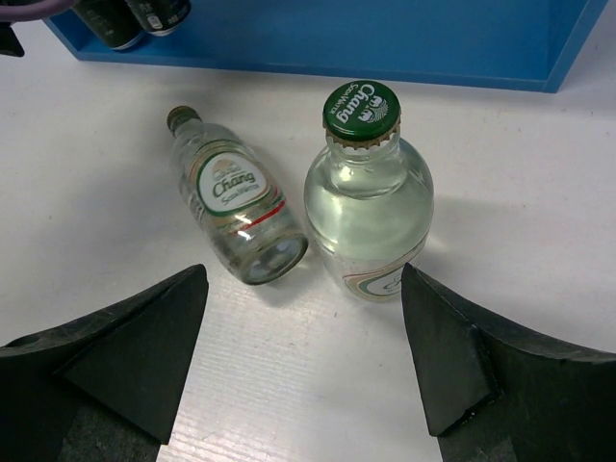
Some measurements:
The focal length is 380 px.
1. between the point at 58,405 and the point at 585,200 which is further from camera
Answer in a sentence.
Looking at the point at 58,405 and the point at 585,200, the one further back is the point at 585,200.
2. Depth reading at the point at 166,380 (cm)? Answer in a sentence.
The estimated depth of the point at 166,380 from the camera is 11.1 cm.
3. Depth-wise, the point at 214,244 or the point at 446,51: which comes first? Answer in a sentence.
In the depth comparison of the point at 214,244 and the point at 446,51, the closer one is the point at 214,244.
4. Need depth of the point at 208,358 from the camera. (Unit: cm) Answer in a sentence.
The point at 208,358 is at a depth of 27.2 cm.
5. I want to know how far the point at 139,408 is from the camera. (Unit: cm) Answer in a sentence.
The estimated depth of the point at 139,408 from the camera is 9.4 cm.
